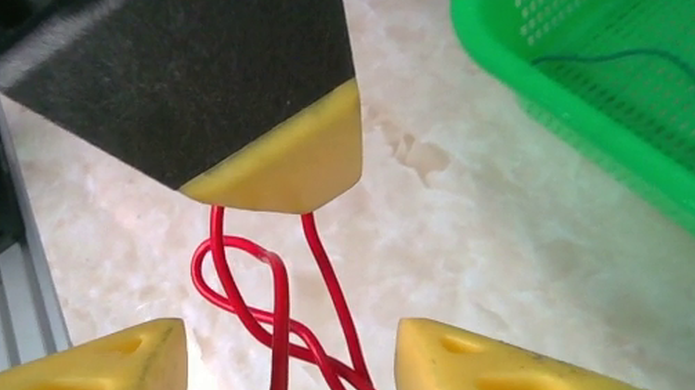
Is the tool tip left of the green basket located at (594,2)? Return a boolean. true
Advance the TCP 44 centimetres along its approach direction: would it remain short of the green basket? Return a boolean. false
